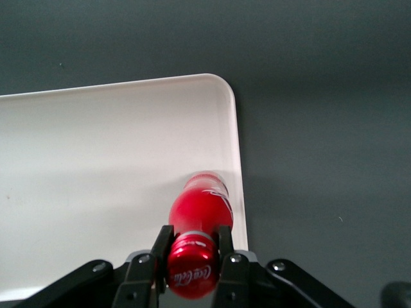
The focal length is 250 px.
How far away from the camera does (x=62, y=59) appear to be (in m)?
0.31

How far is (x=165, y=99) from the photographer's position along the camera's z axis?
30.9 cm

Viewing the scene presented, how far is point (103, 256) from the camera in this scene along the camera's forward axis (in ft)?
1.09

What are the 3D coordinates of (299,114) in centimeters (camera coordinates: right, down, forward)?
(11.5, -5.1, 31.1)

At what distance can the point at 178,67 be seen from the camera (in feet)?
1.01

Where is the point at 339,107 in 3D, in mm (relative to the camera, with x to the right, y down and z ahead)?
(166, -58, 310)

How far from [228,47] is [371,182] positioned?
0.25 metres

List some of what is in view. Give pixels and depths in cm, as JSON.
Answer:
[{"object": "tray", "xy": [96, 160], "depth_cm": 31.9}, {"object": "bottle", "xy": [200, 208], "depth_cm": 16.8}]

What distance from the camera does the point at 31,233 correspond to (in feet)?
1.08

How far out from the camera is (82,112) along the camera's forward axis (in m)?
0.31

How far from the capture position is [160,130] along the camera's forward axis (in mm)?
314

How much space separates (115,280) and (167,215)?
0.23 meters

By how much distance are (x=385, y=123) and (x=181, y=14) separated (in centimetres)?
28.9

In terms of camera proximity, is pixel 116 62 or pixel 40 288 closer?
pixel 116 62

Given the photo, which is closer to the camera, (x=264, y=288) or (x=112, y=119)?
(x=264, y=288)

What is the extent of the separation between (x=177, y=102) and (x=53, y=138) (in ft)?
0.55

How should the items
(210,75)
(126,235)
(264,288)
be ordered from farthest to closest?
(126,235) > (210,75) > (264,288)

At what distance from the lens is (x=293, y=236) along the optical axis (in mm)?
328
